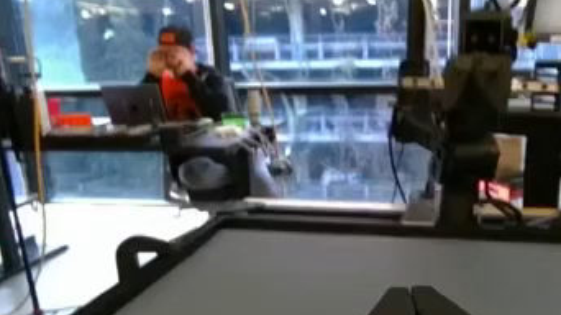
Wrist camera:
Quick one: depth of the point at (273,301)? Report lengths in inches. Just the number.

22.9

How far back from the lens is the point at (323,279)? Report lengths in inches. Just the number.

24.6

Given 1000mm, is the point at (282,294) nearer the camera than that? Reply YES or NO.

YES

